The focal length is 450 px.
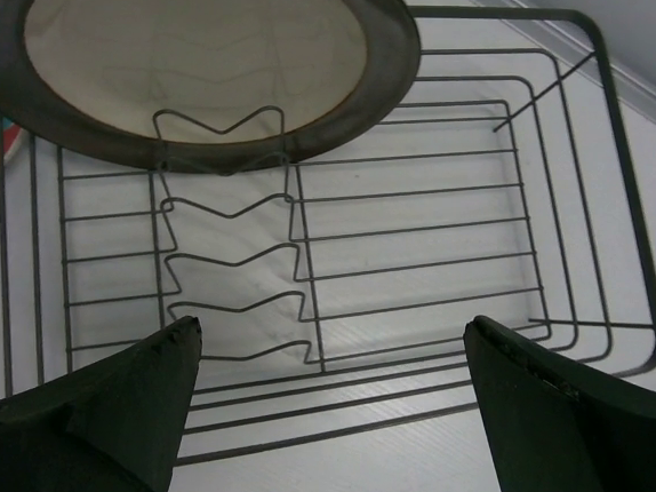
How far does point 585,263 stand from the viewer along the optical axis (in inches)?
15.53

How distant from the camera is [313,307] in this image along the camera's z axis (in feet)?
1.14

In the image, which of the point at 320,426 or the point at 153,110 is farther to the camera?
the point at 320,426

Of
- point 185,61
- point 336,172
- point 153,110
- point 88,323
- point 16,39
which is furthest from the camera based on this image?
point 336,172

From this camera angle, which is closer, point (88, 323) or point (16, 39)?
point (16, 39)

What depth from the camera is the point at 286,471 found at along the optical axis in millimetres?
327

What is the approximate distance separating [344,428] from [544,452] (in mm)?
268

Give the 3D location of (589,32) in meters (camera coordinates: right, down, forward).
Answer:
(0.183, -0.149, 0.310)

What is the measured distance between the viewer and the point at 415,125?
0.39m

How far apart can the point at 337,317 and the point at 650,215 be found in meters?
0.32

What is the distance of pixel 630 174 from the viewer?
296 millimetres

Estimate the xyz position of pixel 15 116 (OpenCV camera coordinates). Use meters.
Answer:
(-0.164, -0.068, 0.239)

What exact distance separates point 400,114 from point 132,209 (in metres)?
0.23

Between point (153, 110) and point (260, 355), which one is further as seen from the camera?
point (260, 355)

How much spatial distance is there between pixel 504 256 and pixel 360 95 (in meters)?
0.20

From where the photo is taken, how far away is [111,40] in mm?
220

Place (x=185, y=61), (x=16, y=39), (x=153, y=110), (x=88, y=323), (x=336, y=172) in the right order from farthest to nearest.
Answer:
(x=336, y=172) > (x=88, y=323) > (x=153, y=110) > (x=185, y=61) > (x=16, y=39)

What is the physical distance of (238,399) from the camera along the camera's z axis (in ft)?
1.08

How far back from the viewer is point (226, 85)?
272 mm

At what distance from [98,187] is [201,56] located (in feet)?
0.48

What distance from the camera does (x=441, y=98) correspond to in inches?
15.70

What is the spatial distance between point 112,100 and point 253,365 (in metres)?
0.20

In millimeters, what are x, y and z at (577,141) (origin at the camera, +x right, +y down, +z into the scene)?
(234, -98, 415)
